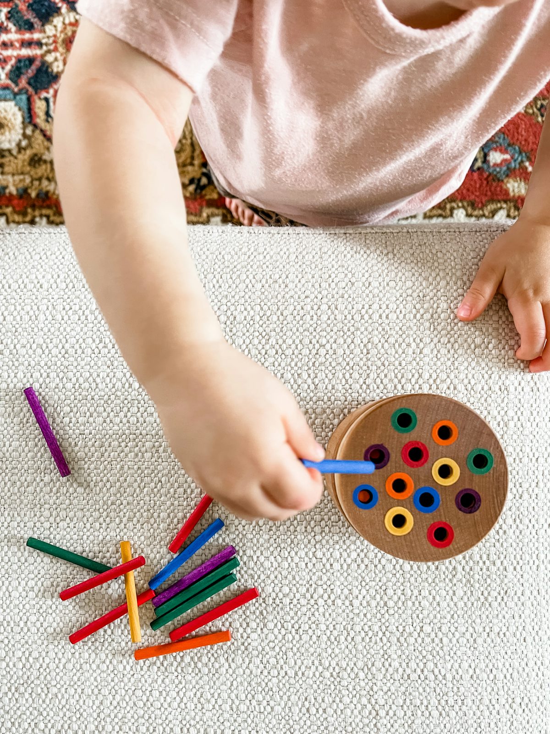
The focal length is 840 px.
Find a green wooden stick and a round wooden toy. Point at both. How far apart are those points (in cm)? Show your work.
Green wooden stick: pixel (194, 601), depth ≈ 45.8 cm
Round wooden toy: pixel (420, 475), depth ≈ 43.3 cm
Offset across the image ≈ 13.9 cm
Depth offset = 45.8 - 43.3 = 2.5 cm
Distance = sqrt(offset across the image^2 + depth offset^2) = sqrt(13.9^2 + 2.5^2) = 14.1 cm
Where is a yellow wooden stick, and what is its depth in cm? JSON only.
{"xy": [130, 594], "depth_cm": 45.1}
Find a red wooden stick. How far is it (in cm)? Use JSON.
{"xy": [213, 614], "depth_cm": 45.8}
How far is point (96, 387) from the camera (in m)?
0.479
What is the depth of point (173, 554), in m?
0.468
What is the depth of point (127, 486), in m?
0.471
